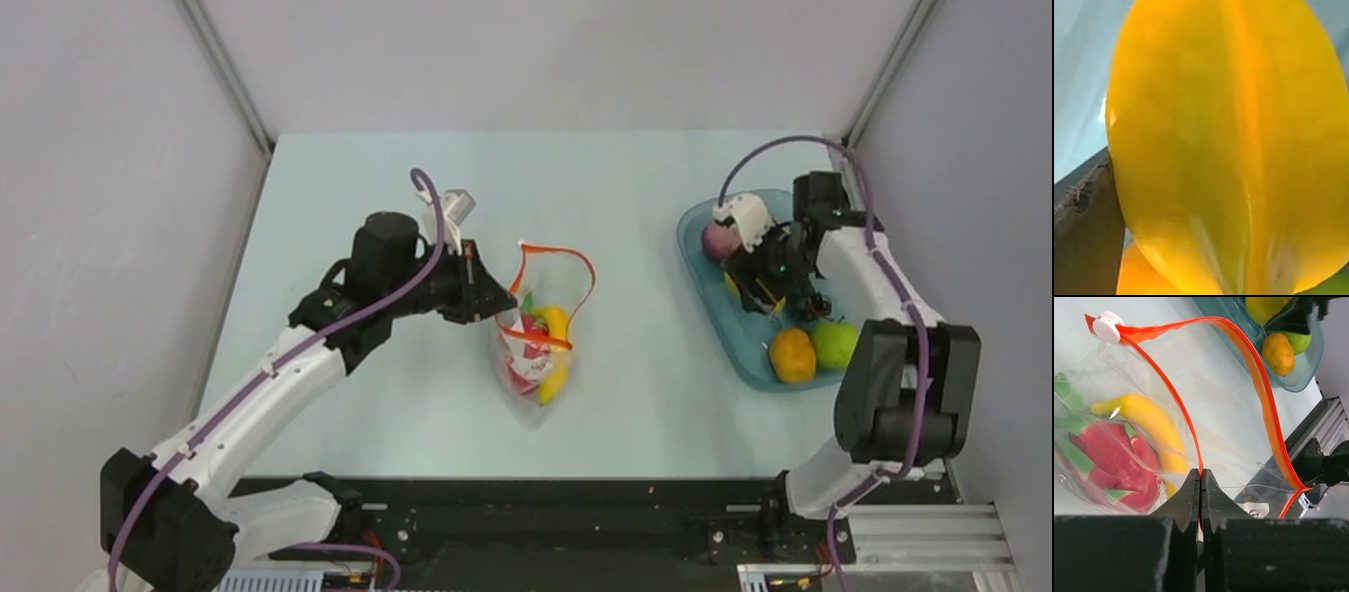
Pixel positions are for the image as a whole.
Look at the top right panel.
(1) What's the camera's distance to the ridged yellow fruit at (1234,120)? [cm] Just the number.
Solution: 11.0
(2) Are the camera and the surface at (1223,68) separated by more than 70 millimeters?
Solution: yes
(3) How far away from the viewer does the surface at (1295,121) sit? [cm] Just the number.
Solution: 11.3
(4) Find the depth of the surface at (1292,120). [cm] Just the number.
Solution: 11.3
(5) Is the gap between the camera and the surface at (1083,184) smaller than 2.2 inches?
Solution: no
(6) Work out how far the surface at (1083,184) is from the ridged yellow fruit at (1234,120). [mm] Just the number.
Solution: 34
